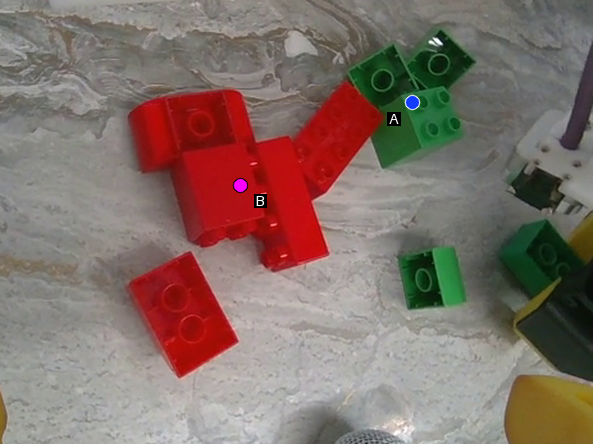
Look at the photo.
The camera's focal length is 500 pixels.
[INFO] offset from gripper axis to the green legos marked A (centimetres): right 8.7, up 1.1
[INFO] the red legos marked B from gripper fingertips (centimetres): 15.4
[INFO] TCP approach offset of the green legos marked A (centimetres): 20.6
